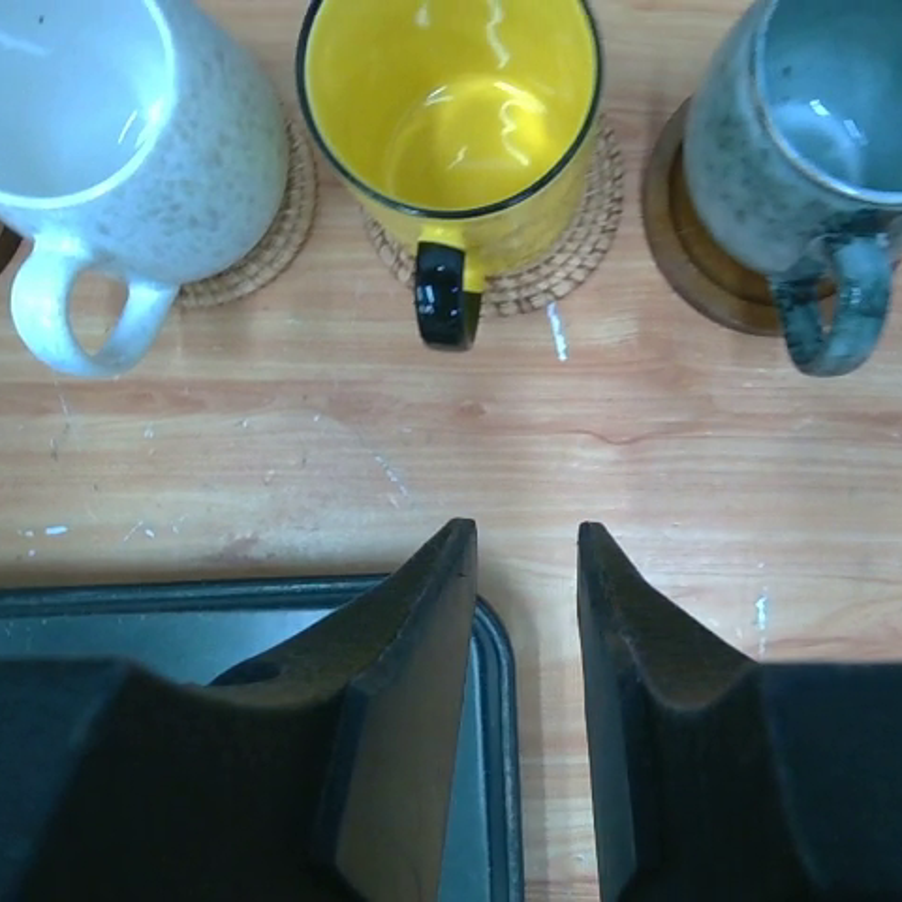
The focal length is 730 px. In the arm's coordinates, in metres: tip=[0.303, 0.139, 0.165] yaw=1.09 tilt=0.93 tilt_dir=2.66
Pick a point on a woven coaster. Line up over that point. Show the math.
Woven coaster: at (280, 245)
Spot straight below the gripper: (535, 517)
Error right in the image ~ -0.104 m
Error up in the image ~ 0.108 m
Image right, in the arm's axes = (cos(yaw), sin(yaw)) = (cos(1.09), sin(1.09)) = (0.462, 0.887)
Image up, in the arm's axes = (-sin(yaw), cos(yaw)) = (-0.887, 0.462)
Move = error right * image right + error up * image up = -0.104 * (0.462, 0.887) + 0.108 * (-0.887, 0.462) = (-0.144, -0.042) m
Goal = tip + move = (0.303, 0.139) + (-0.144, -0.042) = (0.159, 0.097) m
Distance to move = sqrt((-0.144)**2 + (-0.042)**2) = 0.150 m
Lined up before moving (within 0.02 m)? 0.150 >= 0.02, so no
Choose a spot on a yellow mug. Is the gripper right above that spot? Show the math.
Yellow mug: at (451, 108)
Spot straight below the gripper: (535, 517)
Error right in the image ~ -0.034 m
Error up in the image ~ 0.160 m
Image right, in the arm's axes = (cos(yaw), sin(yaw)) = (cos(1.09), sin(1.09)) = (0.462, 0.887)
Image up, in the arm's axes = (-sin(yaw), cos(yaw)) = (-0.887, 0.462)
Move = error right * image right + error up * image up = -0.034 * (0.462, 0.887) + 0.160 * (-0.887, 0.462) = (-0.158, 0.044) m
Goal = tip + move = (0.303, 0.139) + (-0.158, 0.044) = (0.145, 0.183) m
Distance to move = sqrt((-0.158)**2 + 0.044**2) = 0.164 m
Lined up (within 0.02 m)? 0.164 >= 0.02, so no
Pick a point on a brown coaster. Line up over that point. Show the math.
Brown coaster: at (709, 280)
Spot straight below the gripper: (535, 517)
Error right in the image ~ 0.068 m
Error up in the image ~ 0.094 m
Image right, in the arm's axes = (cos(yaw), sin(yaw)) = (cos(1.09), sin(1.09)) = (0.462, 0.887)
Image up, in the arm's axes = (-sin(yaw), cos(yaw)) = (-0.887, 0.462)
Move = error right * image right + error up * image up = 0.068 * (0.462, 0.887) + 0.094 * (-0.887, 0.462) = (-0.052, 0.104) m
Goal = tip + move = (0.303, 0.139) + (-0.052, 0.104) = (0.251, 0.243) m
Distance to move = sqrt((-0.052)**2 + 0.104**2) = 0.116 m
Lined up before moving (within 0.02 m)? 0.116 >= 0.02, so no
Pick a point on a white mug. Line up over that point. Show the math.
White mug: at (124, 132)
Spot straight below the gripper: (535, 517)
Error right in the image ~ -0.159 m
Error up in the image ~ 0.146 m
Image right, in the arm's axes = (cos(yaw), sin(yaw)) = (cos(1.09), sin(1.09)) = (0.462, 0.887)
Image up, in the arm's axes = (-sin(yaw), cos(yaw)) = (-0.887, 0.462)
Move = error right * image right + error up * image up = -0.159 * (0.462, 0.887) + 0.146 * (-0.887, 0.462) = (-0.203, -0.074) m
Goal = tip + move = (0.303, 0.139) + (-0.203, -0.074) = (0.100, 0.065) m
Distance to move = sqrt((-0.203)**2 + (-0.074)**2) = 0.216 m
Lined up before moving (within 0.02 m)? 0.216 >= 0.02, so no
